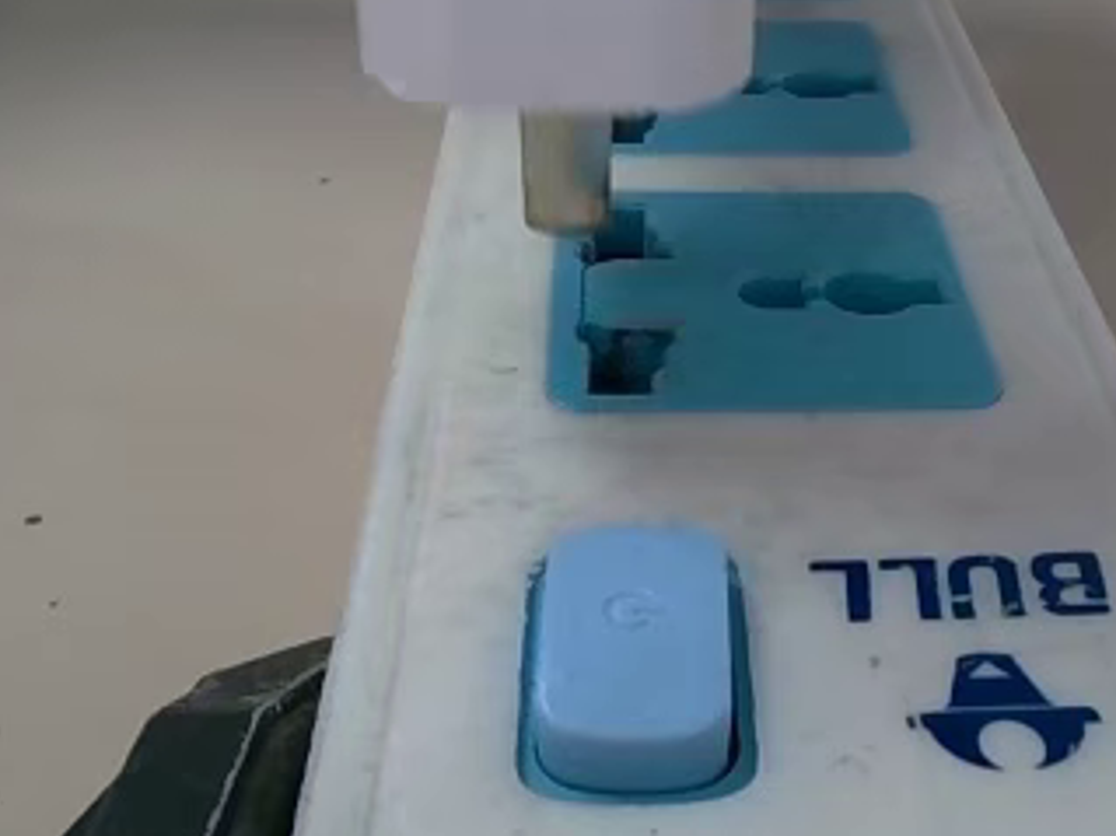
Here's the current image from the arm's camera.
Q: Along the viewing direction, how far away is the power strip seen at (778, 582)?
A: 7.8 cm
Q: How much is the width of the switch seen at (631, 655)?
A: 1.0 cm
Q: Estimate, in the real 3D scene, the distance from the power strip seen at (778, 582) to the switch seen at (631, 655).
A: 1.1 cm
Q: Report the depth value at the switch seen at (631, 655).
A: 7.1 cm
